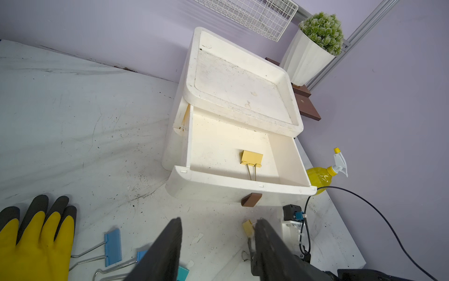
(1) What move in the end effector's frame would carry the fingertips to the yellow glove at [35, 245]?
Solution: Left by 0.292 meters; down by 0.163 meters; forward by 0.086 meters
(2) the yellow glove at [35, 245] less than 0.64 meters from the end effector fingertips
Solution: Yes
